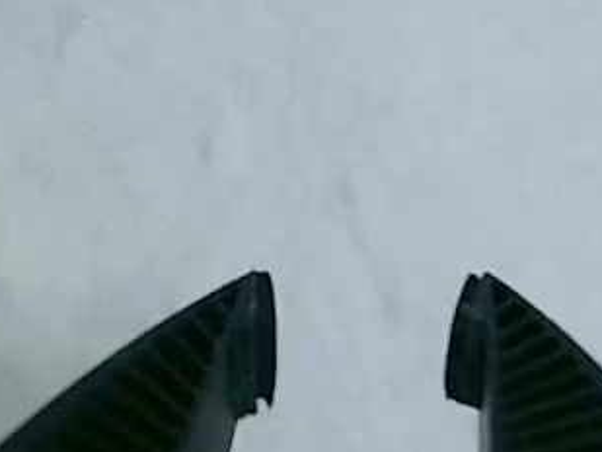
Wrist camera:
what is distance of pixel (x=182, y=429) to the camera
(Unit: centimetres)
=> 10.0
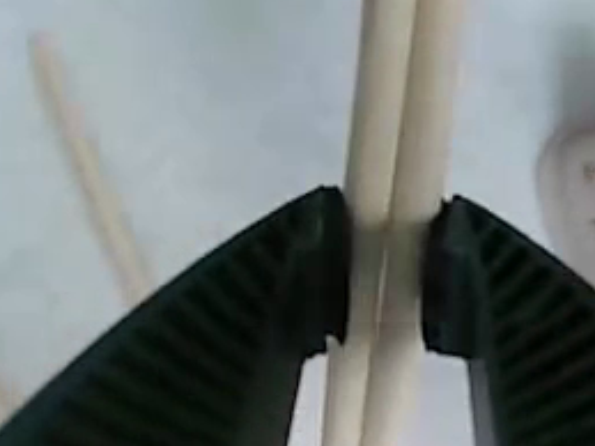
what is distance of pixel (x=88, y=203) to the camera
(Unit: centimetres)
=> 30.4
